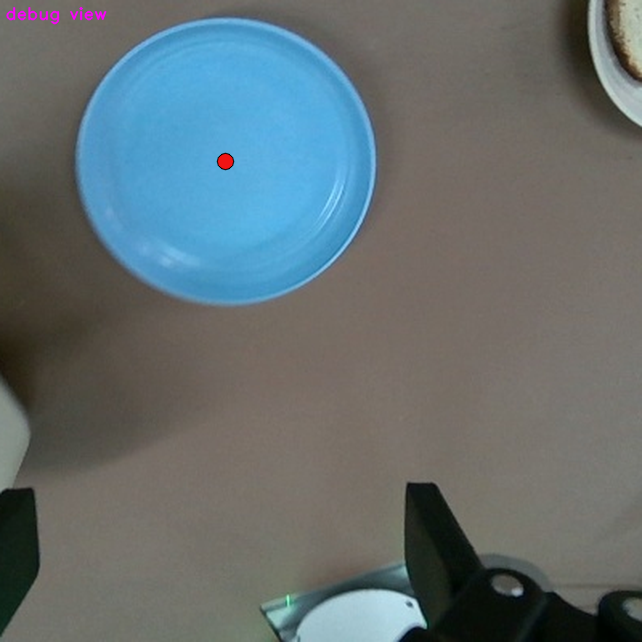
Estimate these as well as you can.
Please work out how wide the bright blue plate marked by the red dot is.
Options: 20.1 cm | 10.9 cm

20.1 cm

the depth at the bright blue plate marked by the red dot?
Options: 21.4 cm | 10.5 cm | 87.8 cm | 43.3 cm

43.3 cm

